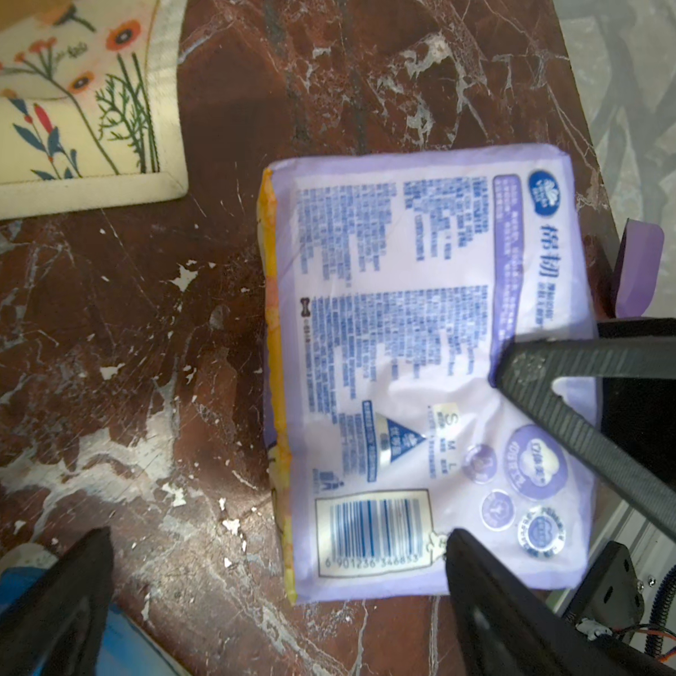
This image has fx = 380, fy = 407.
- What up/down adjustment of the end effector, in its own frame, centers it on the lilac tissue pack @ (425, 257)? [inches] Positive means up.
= +2.2
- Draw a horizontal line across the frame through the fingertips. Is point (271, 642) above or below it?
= below
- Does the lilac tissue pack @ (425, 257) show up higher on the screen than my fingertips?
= yes
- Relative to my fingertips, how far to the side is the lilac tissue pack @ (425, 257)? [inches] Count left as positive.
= -1.8
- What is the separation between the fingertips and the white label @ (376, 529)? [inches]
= 1.6
